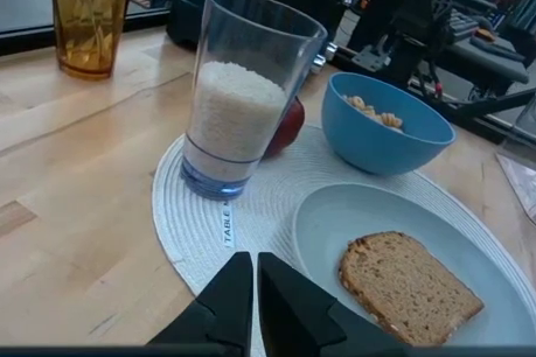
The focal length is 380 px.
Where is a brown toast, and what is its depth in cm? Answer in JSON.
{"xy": [405, 287], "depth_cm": 28.2}
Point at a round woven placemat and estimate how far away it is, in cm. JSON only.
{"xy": [306, 169], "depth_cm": 40.2}
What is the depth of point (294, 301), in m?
0.073
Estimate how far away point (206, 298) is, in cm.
7.5
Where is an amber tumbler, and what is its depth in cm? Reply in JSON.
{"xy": [89, 7], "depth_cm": 36.6}
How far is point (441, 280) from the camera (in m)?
0.300
